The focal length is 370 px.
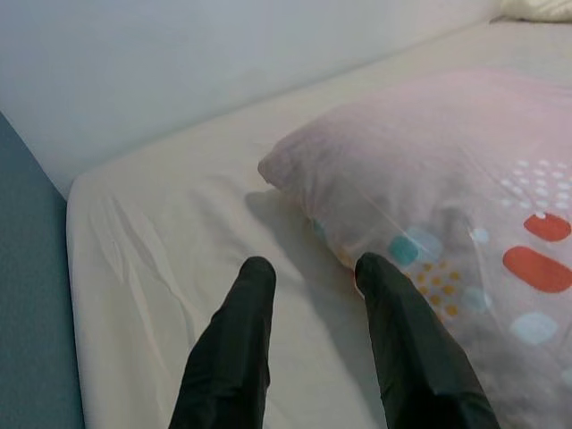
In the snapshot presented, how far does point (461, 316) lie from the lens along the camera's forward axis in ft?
0.855

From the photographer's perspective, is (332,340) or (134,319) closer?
(332,340)

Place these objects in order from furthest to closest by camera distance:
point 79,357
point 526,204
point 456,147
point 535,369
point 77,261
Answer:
point 77,261 > point 79,357 > point 456,147 > point 526,204 > point 535,369

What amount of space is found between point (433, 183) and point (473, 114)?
0.112 meters

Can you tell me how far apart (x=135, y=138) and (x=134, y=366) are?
540mm

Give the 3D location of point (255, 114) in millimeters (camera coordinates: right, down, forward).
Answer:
(-78, -220, 821)

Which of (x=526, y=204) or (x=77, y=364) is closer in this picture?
(x=526, y=204)

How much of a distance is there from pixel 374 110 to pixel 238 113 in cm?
47.1

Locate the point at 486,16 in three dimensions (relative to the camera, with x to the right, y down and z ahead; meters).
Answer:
(0.569, -0.565, 1.045)

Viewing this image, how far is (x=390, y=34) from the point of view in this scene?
3.005 ft

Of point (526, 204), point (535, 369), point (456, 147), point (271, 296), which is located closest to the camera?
point (271, 296)

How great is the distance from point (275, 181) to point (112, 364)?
0.951ft

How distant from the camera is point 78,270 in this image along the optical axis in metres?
0.509

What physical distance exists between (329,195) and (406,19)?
74.1 cm

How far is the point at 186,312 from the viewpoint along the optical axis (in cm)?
42.4

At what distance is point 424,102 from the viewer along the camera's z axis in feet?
1.366

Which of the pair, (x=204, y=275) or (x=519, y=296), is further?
(x=204, y=275)

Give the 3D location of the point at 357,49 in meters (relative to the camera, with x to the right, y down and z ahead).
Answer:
(0.169, -0.402, 0.896)

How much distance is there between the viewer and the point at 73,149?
735 millimetres

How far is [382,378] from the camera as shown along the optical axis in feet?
0.256

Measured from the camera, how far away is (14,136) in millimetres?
576

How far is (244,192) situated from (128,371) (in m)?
0.297

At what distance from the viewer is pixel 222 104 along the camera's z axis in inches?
32.24
